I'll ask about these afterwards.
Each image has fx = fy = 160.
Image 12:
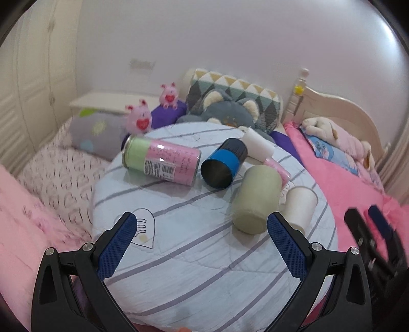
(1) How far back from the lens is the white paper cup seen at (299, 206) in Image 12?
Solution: Looks like 0.224 metres.
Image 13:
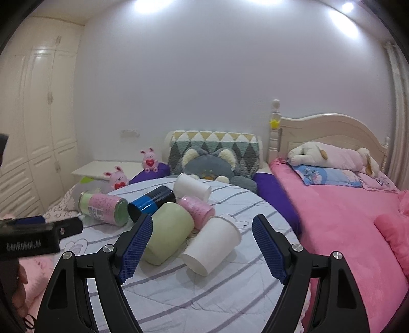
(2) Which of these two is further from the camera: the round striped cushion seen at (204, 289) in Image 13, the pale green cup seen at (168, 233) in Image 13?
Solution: Probably the pale green cup.
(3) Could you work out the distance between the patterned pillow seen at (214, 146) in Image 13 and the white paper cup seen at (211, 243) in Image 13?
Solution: roughly 0.919 metres
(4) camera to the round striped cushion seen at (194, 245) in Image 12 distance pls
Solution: 0.202 metres.
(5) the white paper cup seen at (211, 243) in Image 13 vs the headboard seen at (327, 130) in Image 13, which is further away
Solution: That's the headboard.
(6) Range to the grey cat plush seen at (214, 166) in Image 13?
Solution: Looks like 0.969 metres.
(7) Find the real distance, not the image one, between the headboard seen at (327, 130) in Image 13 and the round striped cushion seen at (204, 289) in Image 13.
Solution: My estimate is 1.435 metres.
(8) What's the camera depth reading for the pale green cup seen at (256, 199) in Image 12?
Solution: I'd estimate 0.215 metres.
